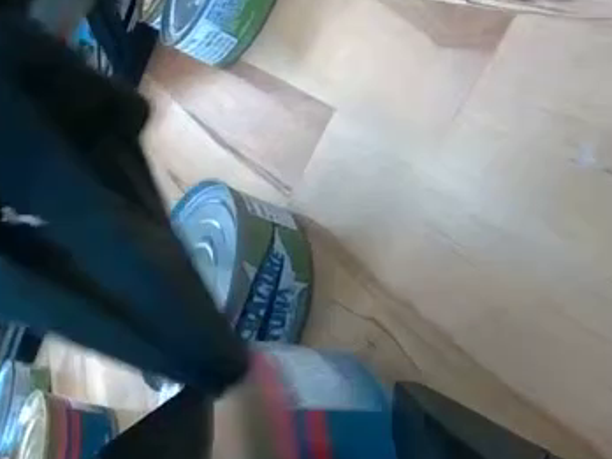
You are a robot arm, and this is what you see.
To line the gripper up with the can at 213,18, it should move three centimetres left and ten centimetres up.
The camera sees the can at 213,18 at a depth of twenty-nine centimetres.
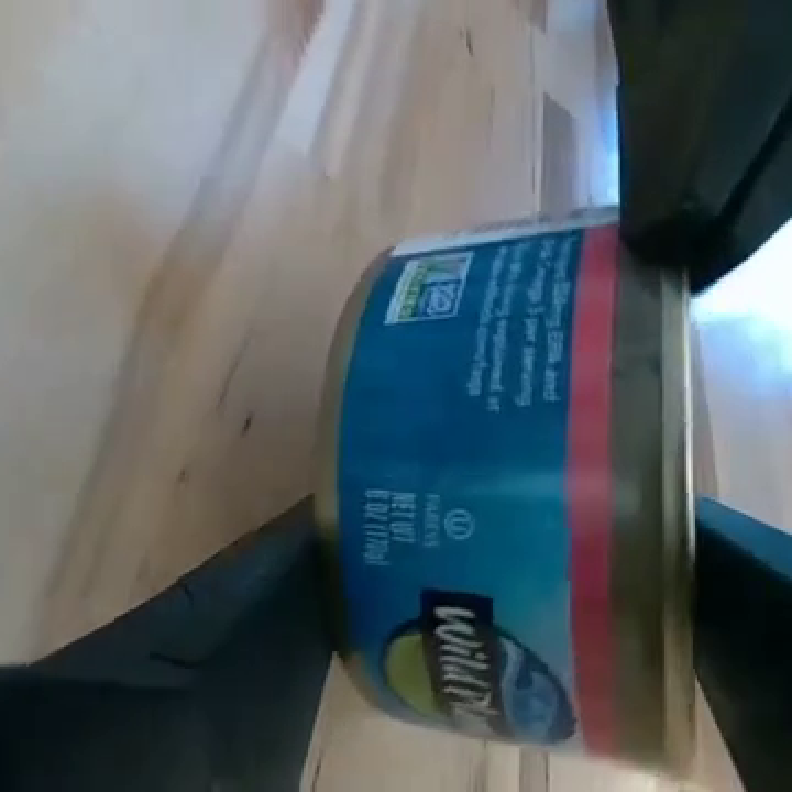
The camera sees the blue label at 454,427 at a depth of eight centimetres.
